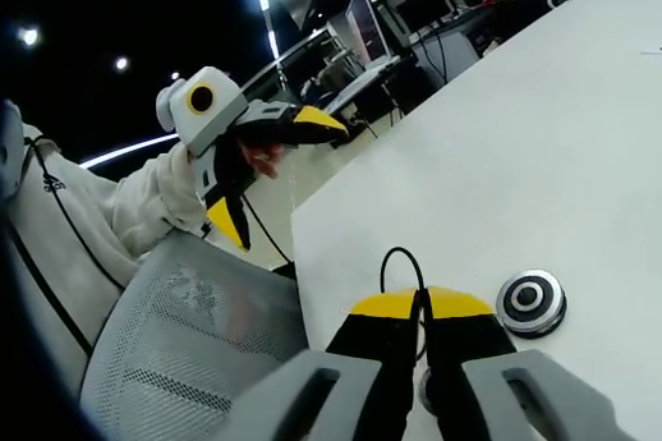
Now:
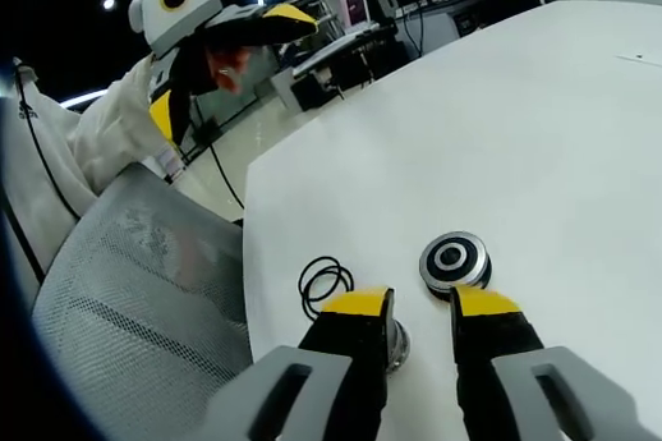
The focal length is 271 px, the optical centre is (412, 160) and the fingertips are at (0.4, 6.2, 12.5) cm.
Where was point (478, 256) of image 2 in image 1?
[554, 293]
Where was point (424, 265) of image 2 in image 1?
[501, 306]
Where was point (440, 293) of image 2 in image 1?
[519, 332]
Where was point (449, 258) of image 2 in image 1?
[525, 299]
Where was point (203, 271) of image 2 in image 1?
[256, 323]
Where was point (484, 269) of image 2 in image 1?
[561, 305]
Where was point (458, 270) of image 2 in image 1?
[535, 310]
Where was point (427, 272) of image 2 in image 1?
[505, 314]
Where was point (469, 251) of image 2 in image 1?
[545, 289]
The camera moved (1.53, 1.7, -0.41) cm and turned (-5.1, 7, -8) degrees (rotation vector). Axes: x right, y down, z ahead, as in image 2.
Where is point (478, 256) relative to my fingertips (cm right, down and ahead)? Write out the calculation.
Match in image 1: (554, 293)
Lens distortion: too large to triangulate
Depth ≈ 14.3 cm
Right of the camera ≈ 3.7 cm
Down from the camera ≈ 5.4 cm
From the fingertips = (right, down, depth) − fingertips = (3.7, 5.4, 14.3) − (0.4, 6.2, 12.5) = (3.3, -0.8, 1.8) cm
Between the fingers? no
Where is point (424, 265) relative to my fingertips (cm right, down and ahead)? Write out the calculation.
Match in image 1: (501, 306)
Lens distortion: too large to triangulate
Depth ≈ 15.2 cm
Right of the camera ≈ 0.7 cm
Down from the camera ≈ 6.2 cm
From the fingertips = (right, down, depth) − fingertips = (0.7, 6.2, 15.2) − (0.4, 6.2, 12.5) = (0.3, 0.0, 2.7) cm
Between the fingers? no
